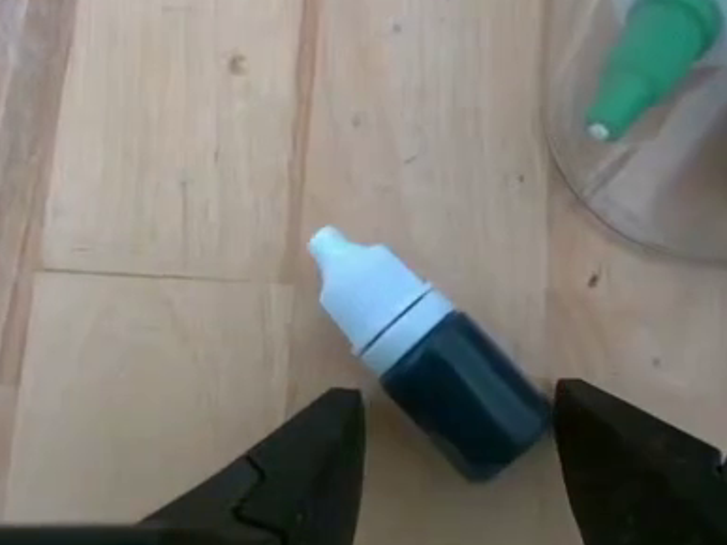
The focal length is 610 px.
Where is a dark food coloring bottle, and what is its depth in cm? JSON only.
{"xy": [444, 369], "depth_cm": 9.7}
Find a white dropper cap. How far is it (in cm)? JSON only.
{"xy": [376, 297], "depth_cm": 9.9}
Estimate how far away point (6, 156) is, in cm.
10.8
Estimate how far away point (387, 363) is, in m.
0.098
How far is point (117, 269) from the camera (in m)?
0.106
